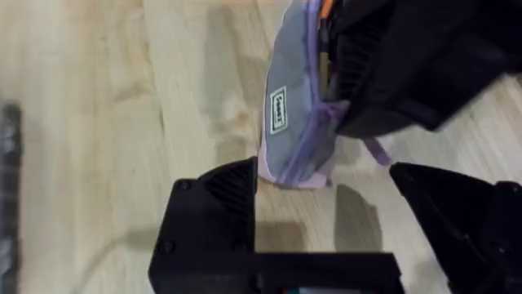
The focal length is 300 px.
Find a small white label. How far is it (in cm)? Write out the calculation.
Position in the image: (278, 96)
Opposite edges: (278, 89), (278, 131)
Size in the image = 131 - 89 = 42 px
Physical size ≈ 3.8 cm
Distance = focal length * physical size / size in the image = 300 * 3.8 / 42 = 27.1 cm
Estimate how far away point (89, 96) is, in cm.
32.6
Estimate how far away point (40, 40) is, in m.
0.347
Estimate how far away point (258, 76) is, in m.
0.345
